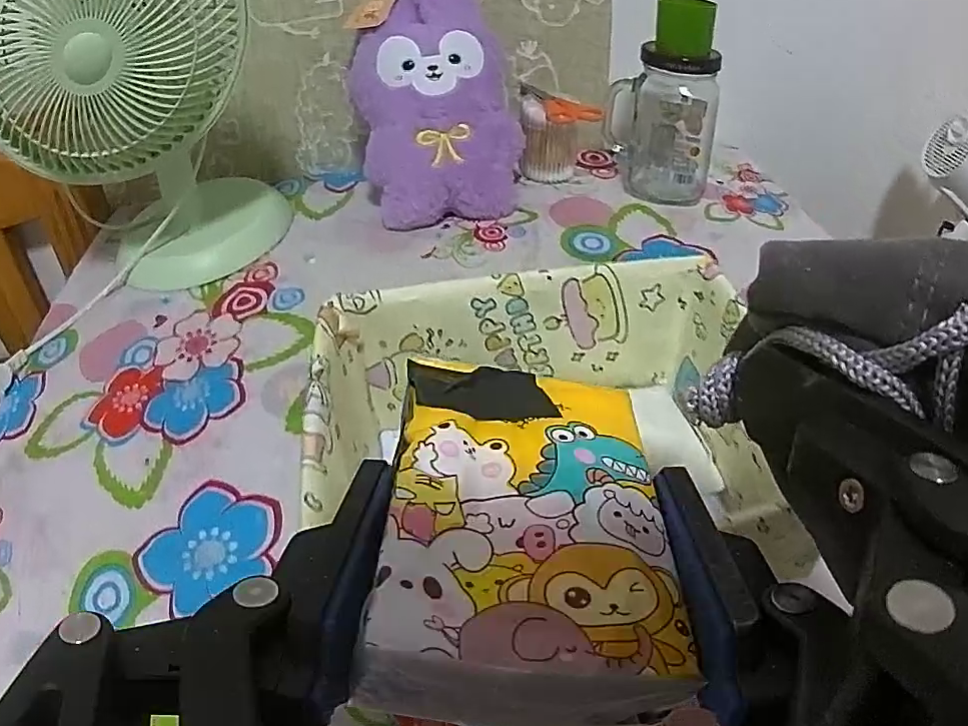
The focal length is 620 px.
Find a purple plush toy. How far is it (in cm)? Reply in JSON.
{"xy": [424, 75], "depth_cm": 48.1}
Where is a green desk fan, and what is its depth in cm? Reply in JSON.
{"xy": [102, 25], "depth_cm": 28.4}
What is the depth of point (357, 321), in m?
0.282
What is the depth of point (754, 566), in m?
0.083
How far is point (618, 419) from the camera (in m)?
0.124
